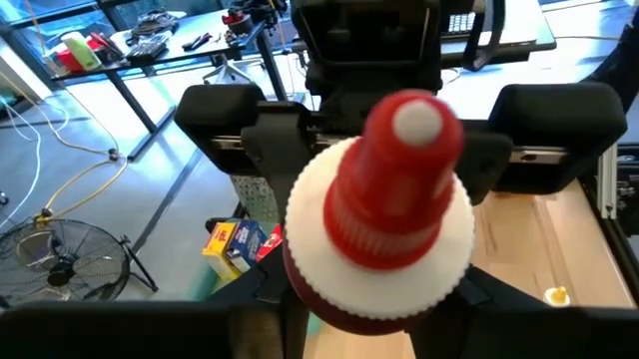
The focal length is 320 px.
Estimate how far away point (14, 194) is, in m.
2.739
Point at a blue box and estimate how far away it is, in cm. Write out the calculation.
Position in the image: (250, 235)
Endpoints: (235, 267), (256, 221)
Size in pixels = √((256 - 235)² + (267 - 221)²) = 51 px
Actual size ≈ 8.7 cm
Depth = focal length × actual size / size in pixels = 320 × 8.7 / 51 = 54.6 cm
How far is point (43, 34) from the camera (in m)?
3.460
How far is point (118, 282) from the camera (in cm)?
166.0
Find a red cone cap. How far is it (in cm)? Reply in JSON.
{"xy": [397, 145], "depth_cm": 3.7}
